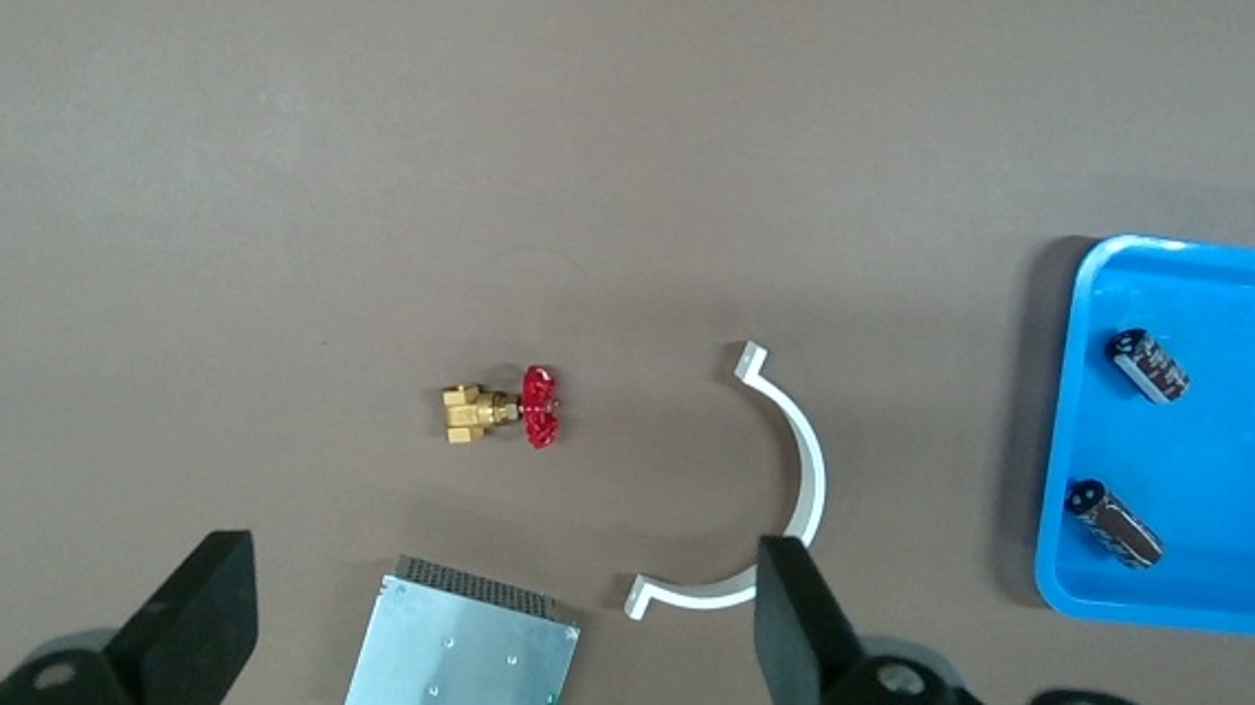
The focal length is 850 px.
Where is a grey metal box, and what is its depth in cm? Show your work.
Location: (467, 655)
Edges: (364, 634), (561, 691)
Size in pixels = √((561 - 364)² + (691 - 634)²) = 205 px
Real size ≈ 13.0 cm
Distance from the camera = focal length · real size / size in pixels = 850 · 13.0 / 205 = 53.9 cm
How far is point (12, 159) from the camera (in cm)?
54.6
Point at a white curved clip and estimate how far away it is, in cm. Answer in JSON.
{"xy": [739, 589], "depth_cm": 56.6}
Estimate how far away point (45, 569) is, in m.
0.56
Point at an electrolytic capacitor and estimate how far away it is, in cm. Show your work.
Location: (1106, 515)
Edges: (1075, 485), (1152, 563)
Size in pixels = √((1152 - 1075)² + (563 - 485)²) = 110 px
Real size ≈ 7.0 cm
Distance from the camera = focal length · real size / size in pixels = 850 · 7.0 / 110 = 54.1 cm
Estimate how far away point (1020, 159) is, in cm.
59.1
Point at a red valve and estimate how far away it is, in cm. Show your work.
Location: (539, 383)
Edges: (536, 365), (543, 446)
Size in pixels = √((543 - 536)² + (446 - 365)²) = 81 px
Real size ≈ 5.1 cm
Distance from the camera = focal length · real size / size in pixels = 850 · 5.1 / 81 = 53.5 cm
